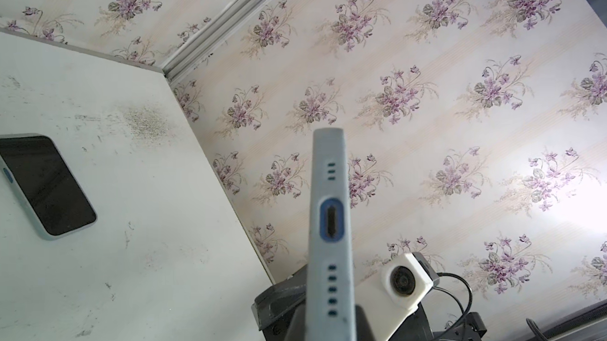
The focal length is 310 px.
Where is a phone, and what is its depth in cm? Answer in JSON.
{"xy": [28, 158], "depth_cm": 42.9}
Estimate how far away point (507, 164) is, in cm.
72.0
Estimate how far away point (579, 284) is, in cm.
68.4
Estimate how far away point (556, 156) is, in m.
0.695
